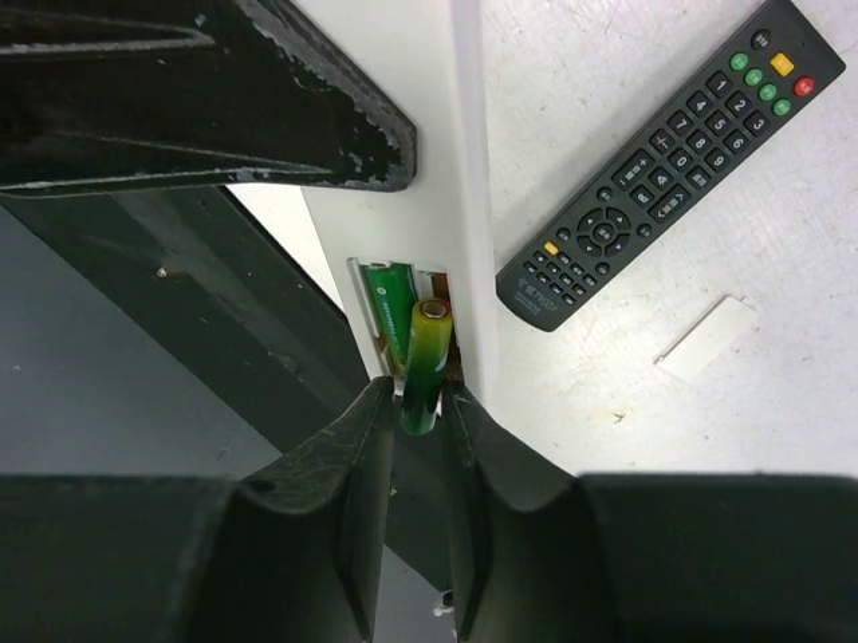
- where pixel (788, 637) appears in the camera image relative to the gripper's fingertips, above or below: below
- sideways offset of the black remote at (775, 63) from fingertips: right by 15.4 cm
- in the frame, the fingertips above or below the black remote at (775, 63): below
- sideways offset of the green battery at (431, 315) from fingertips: right by 0.4 cm
